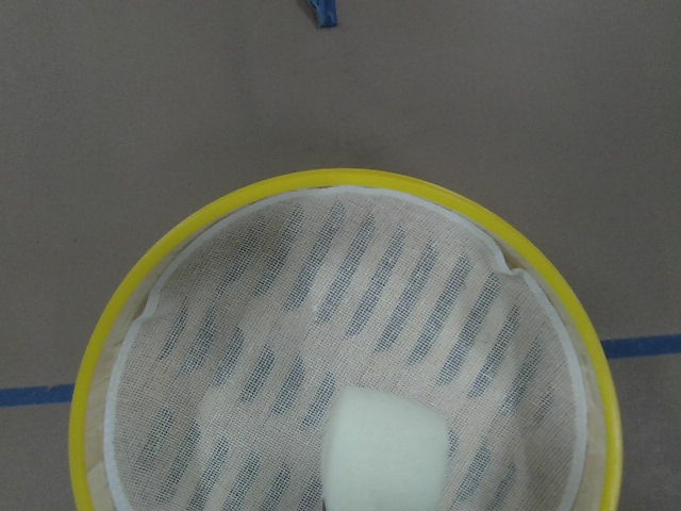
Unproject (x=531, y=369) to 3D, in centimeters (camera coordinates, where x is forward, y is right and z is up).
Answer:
(22.1, 8.6, -5.0)

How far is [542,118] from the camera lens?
0.816ft

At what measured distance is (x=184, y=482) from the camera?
23.1 centimetres

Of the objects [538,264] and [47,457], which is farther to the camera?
[47,457]

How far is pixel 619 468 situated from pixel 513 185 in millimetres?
134

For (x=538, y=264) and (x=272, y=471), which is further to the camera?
(x=272, y=471)

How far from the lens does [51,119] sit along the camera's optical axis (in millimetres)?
258

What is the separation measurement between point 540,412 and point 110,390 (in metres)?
0.190

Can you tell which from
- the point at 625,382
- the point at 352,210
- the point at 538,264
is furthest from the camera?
the point at 625,382

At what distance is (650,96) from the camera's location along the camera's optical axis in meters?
0.247

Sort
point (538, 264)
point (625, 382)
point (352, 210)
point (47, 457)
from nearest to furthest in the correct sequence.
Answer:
point (538, 264), point (352, 210), point (625, 382), point (47, 457)

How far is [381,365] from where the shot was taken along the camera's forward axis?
0.751 ft

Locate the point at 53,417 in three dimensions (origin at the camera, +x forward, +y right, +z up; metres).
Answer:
(0.265, -0.154, -0.086)

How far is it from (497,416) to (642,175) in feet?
0.464

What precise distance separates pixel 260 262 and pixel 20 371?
15.2 centimetres

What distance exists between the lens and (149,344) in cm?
22.7

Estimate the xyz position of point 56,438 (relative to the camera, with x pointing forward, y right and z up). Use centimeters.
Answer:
(26.5, -15.3, -9.7)

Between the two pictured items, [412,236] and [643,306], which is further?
[643,306]

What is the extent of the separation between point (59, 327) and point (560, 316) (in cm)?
24.8

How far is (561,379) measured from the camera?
21.4cm

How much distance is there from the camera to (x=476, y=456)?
22.8 cm

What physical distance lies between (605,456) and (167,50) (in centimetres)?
27.4

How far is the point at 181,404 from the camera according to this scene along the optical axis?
0.760 feet
